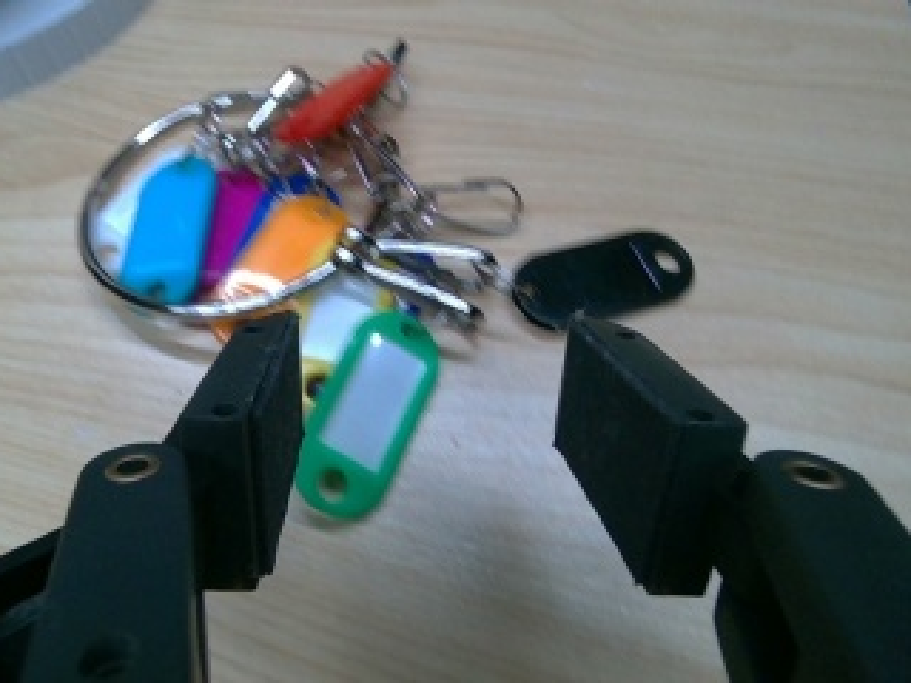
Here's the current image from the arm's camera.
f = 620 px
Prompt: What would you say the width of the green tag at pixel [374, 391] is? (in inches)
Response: 0.9 inches.

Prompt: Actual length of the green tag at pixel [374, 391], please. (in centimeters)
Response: 4.7 centimeters.

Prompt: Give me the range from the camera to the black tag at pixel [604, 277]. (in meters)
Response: 0.152 meters.

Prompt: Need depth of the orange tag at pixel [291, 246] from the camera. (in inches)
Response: 5.9 inches.

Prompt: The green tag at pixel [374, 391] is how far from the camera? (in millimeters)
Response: 133 millimeters.

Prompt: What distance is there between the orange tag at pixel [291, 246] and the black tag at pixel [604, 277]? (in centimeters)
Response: 7.7 centimeters.

